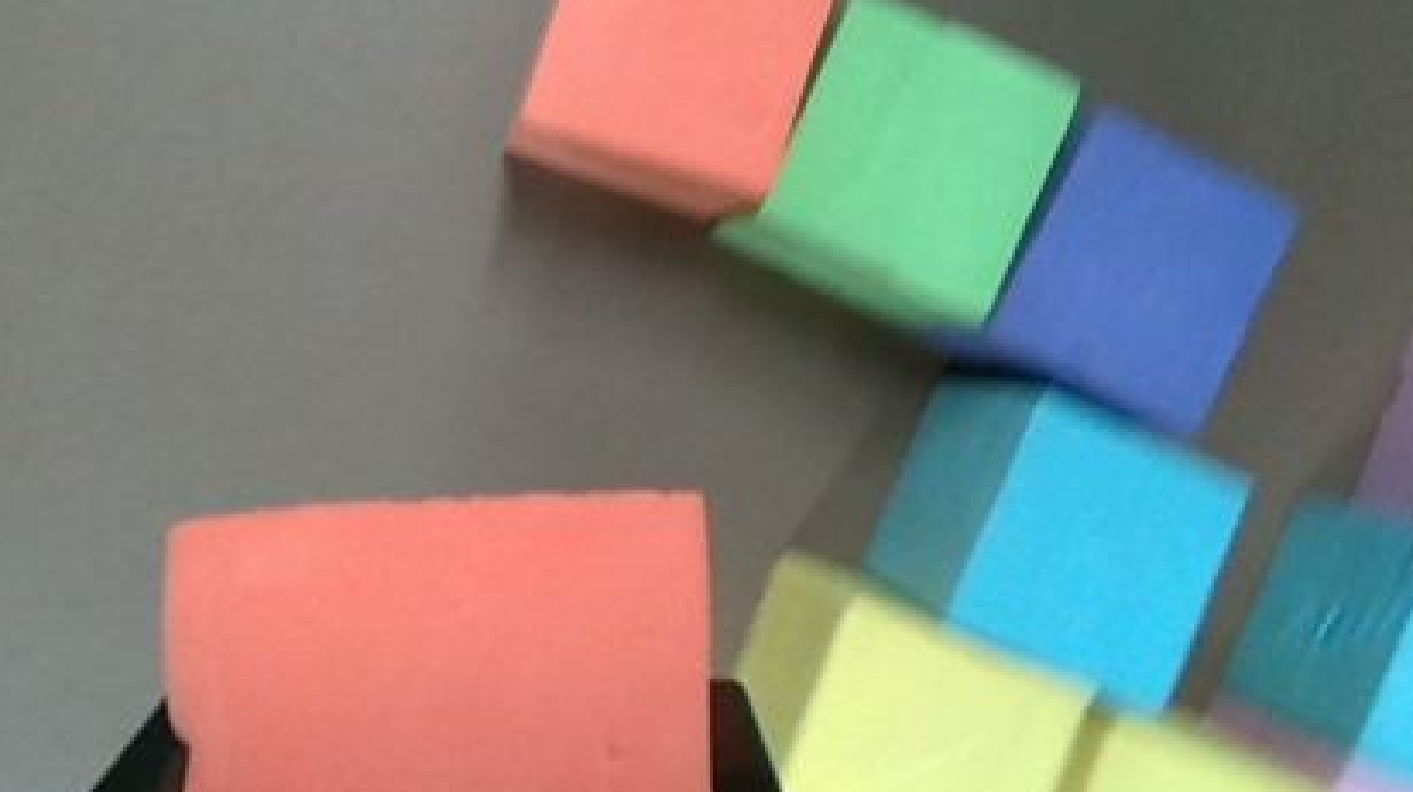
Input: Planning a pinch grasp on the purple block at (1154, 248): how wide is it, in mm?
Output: Roughly 59 mm.
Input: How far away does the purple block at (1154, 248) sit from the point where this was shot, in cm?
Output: Roughly 31.6 cm.
